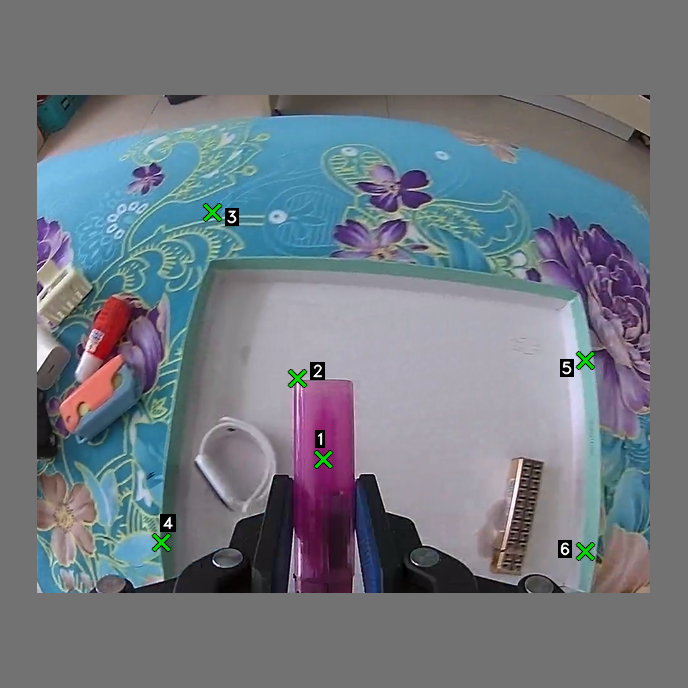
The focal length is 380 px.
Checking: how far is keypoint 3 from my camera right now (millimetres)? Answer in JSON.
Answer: {"answer_mm": 311}
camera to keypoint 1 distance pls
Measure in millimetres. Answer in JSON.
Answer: {"answer_mm": 117}
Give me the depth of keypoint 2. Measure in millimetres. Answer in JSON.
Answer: {"answer_mm": 260}
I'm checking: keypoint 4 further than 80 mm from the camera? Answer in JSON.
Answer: {"answer": true}
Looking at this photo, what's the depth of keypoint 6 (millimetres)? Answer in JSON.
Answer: {"answer_mm": 199}
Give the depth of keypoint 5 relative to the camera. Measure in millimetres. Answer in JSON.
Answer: {"answer_mm": 246}
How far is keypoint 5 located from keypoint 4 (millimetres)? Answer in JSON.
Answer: {"answer_mm": 323}
